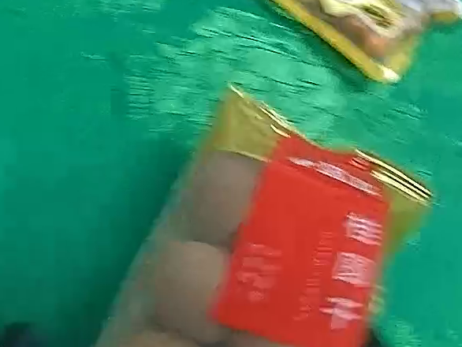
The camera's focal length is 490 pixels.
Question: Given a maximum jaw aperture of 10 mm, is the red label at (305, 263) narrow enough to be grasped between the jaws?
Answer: No

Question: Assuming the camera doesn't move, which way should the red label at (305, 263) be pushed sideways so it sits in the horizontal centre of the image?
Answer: Left

